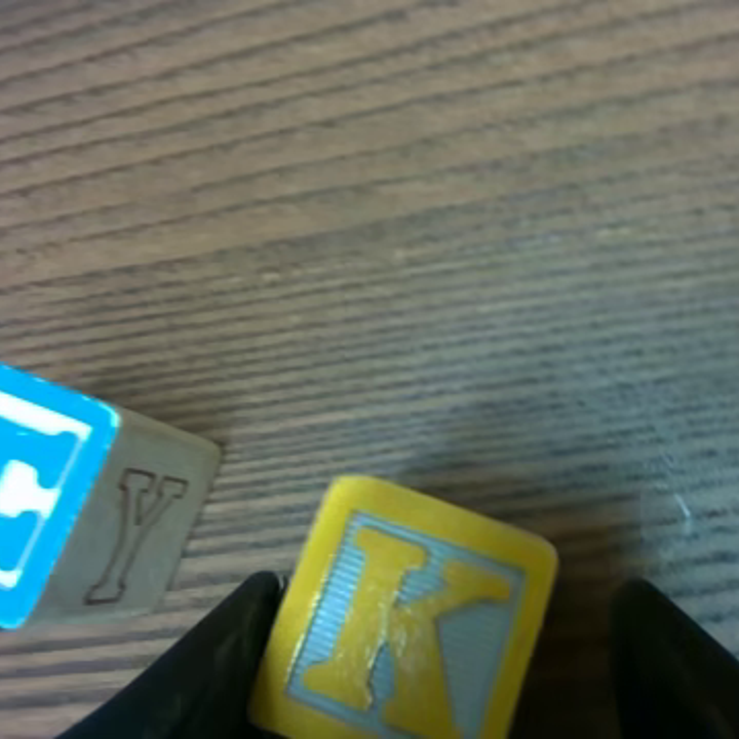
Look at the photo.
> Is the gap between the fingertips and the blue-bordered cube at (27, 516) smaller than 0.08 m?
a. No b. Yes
b
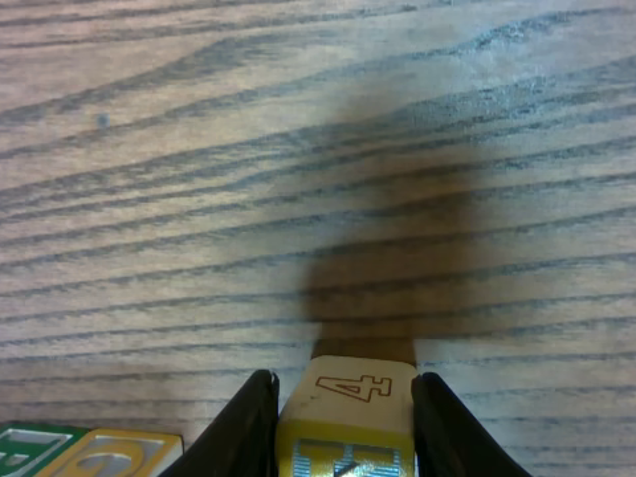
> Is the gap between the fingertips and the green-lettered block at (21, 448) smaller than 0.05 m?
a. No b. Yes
a
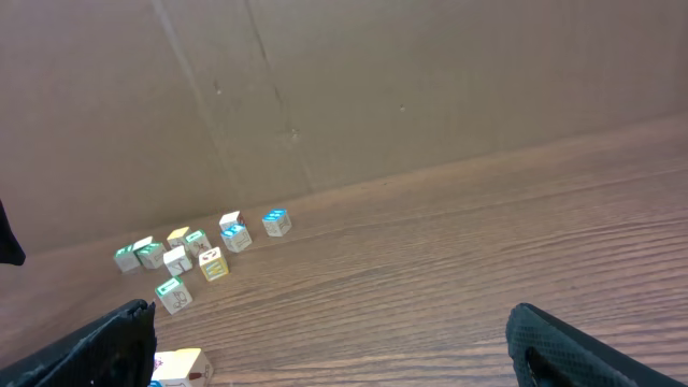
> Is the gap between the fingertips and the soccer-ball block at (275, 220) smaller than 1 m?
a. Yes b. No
a
